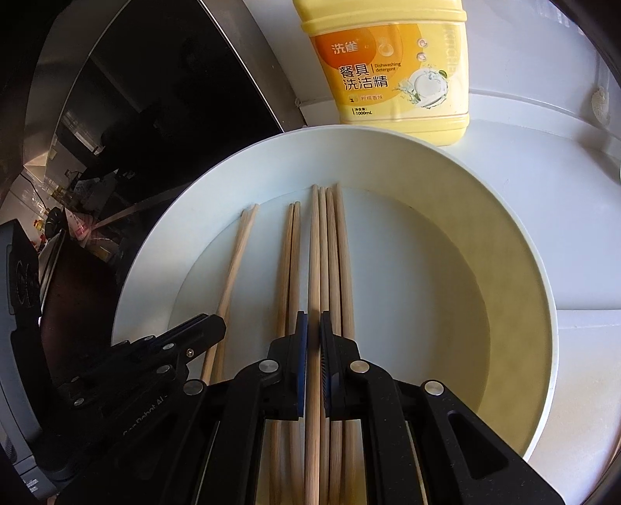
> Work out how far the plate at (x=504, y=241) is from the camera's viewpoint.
Estimated at 3.5 in.
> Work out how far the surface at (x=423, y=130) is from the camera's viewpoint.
Estimated at 7.4 in.
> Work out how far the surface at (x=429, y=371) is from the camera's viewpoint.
Estimated at 4.6 in.
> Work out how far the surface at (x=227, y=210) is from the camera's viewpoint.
Estimated at 8.3 in.
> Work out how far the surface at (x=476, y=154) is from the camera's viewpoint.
Estimated at 7.3 in.
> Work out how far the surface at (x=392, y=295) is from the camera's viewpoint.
Estimated at 5.6 in.
